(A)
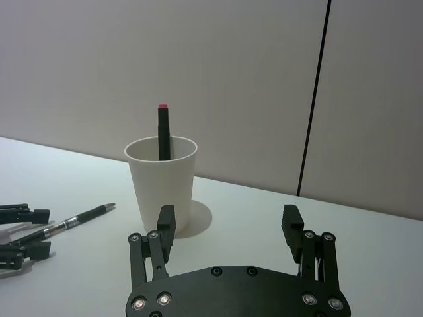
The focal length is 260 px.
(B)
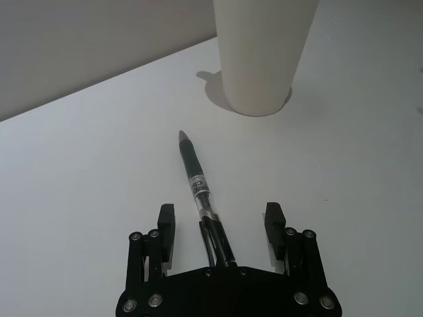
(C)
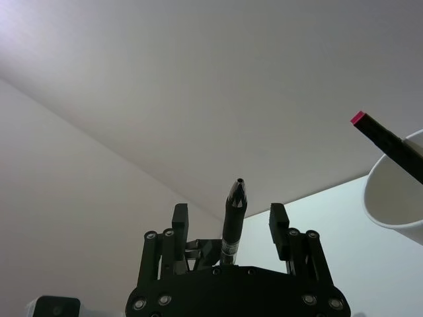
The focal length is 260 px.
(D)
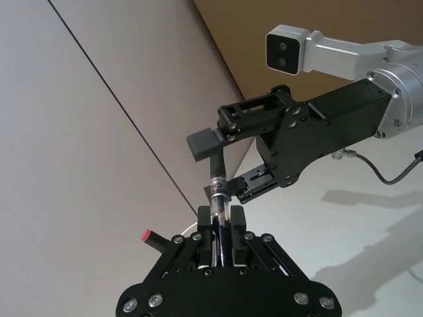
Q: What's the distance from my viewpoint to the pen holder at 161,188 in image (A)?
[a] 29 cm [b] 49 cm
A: a
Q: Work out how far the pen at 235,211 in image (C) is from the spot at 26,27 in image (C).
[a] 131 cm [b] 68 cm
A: b
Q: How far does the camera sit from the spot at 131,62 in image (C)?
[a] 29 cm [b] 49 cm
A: b
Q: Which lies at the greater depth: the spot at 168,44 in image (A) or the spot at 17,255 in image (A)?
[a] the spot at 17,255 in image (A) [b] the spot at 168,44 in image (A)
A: b
